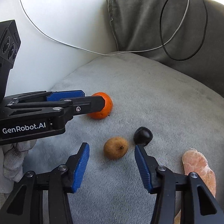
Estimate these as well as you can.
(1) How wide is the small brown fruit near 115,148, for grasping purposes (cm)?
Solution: 2.6cm.
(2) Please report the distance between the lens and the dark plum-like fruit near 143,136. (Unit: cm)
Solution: 12.7cm.
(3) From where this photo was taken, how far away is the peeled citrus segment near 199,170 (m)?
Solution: 0.085m.
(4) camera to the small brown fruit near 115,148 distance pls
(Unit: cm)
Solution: 12.0cm.
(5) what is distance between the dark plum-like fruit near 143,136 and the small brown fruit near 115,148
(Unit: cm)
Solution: 3.4cm.
